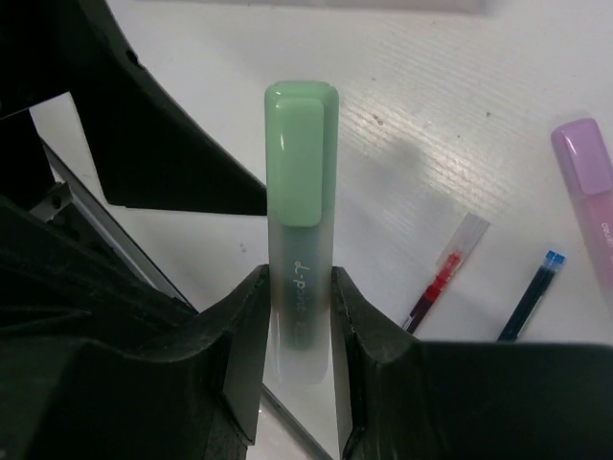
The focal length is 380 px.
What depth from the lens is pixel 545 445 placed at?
2.9cm

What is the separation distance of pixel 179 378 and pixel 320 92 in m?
0.09

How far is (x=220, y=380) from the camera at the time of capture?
0.07m

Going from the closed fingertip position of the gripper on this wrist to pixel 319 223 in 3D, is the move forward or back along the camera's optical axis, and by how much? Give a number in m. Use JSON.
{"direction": "back", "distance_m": 0.023}

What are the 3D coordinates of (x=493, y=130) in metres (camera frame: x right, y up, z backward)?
(0.118, 0.064, -0.247)

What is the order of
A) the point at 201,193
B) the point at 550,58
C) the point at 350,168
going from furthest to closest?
the point at 350,168
the point at 550,58
the point at 201,193

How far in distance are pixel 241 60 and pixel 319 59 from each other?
0.261ft

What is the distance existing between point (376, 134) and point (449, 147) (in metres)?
0.05

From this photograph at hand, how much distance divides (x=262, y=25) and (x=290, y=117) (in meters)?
0.26

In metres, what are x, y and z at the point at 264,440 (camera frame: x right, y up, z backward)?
(-0.044, -0.185, -0.324)

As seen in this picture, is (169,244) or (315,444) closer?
(315,444)

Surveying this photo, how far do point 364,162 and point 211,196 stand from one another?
15.5 centimetres

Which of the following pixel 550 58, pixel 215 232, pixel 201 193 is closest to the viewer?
pixel 201 193

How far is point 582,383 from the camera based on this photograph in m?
0.03

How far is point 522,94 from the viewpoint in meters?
0.24

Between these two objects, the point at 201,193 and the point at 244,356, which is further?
the point at 201,193

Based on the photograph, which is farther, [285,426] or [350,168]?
[285,426]

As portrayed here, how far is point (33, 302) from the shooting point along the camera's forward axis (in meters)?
0.09

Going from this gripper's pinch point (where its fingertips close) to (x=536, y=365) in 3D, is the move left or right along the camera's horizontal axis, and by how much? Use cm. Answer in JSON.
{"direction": "right", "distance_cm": 2.5}

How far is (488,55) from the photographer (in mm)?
248

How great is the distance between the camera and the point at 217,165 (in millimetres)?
153

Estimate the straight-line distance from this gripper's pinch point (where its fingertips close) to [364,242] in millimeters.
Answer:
145

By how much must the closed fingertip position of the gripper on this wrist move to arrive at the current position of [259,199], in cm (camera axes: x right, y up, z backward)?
(-1.8, 3.1, -1.1)

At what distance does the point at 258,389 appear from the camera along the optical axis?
0.11 metres

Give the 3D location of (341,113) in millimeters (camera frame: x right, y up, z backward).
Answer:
(21, 90, -296)

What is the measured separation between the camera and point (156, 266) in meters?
0.39

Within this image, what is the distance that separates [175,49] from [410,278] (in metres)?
0.32
